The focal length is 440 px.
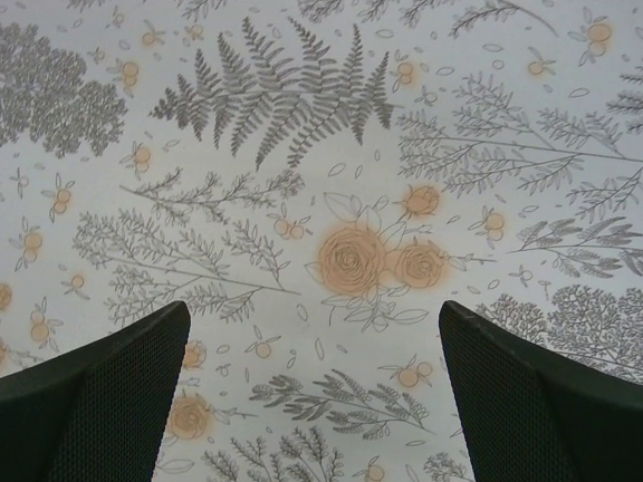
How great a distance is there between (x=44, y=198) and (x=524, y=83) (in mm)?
317

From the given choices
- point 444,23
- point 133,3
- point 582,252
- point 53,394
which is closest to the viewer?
point 53,394

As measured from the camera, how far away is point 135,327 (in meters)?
0.116

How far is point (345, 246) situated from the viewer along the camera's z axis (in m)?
0.269

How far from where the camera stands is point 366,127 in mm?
275

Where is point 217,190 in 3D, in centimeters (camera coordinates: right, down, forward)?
(-6.7, -3.2, 28.0)

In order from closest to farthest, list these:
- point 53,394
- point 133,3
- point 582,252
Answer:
point 53,394 → point 582,252 → point 133,3

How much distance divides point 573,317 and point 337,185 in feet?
0.520

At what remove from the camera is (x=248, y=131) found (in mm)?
282

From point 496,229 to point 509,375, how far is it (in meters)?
0.182

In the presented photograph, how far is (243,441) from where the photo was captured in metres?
0.264

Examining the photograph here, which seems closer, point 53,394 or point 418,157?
point 53,394

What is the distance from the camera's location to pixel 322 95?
0.280 meters

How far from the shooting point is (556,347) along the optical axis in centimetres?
25.2

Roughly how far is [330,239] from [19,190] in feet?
0.704

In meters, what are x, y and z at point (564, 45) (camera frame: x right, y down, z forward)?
(0.147, -0.118, 0.268)

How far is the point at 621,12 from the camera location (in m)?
0.267

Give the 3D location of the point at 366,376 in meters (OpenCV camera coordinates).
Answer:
(0.027, 0.081, 0.260)

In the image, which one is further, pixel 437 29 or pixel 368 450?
pixel 437 29

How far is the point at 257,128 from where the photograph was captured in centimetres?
28.2

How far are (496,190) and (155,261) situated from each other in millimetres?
216

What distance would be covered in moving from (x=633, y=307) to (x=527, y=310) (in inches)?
2.33

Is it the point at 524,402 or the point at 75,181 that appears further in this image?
the point at 75,181
